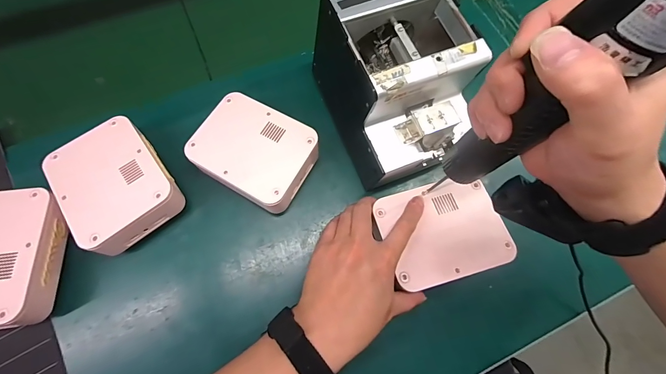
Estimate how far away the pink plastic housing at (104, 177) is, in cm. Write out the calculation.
Edges: (79, 136), (140, 240)
Actual size ≈ 12.9 cm
Size in pixels = √((140 − 79)² + (240 − 136)²) = 121 px
Focal length ≈ 320 px
Depth = focal length × actual size ÷ size in pixels = 320 × 12.9 ÷ 121 = 34.1 cm
